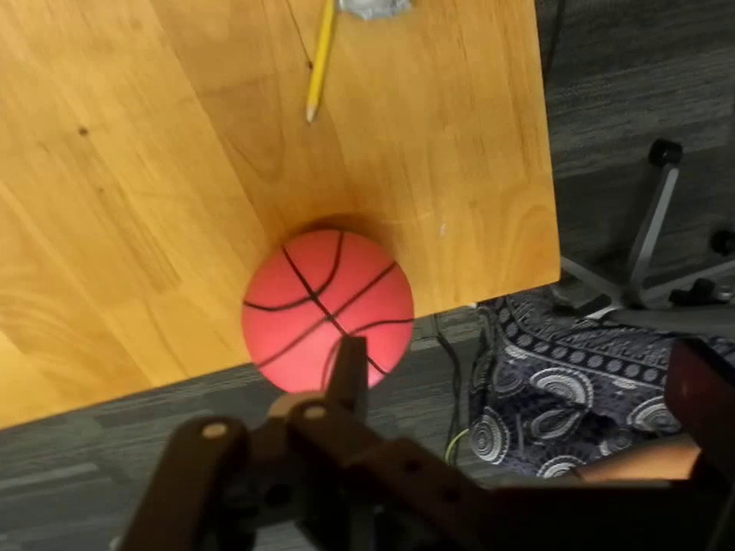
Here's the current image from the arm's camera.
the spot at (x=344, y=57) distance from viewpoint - 35.9 centimetres
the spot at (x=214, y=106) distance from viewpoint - 37.6 centimetres
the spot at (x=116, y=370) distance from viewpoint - 50.9 centimetres
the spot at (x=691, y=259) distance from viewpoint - 165.9 centimetres
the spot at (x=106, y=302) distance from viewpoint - 46.4 centimetres
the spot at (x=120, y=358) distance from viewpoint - 50.1 centimetres
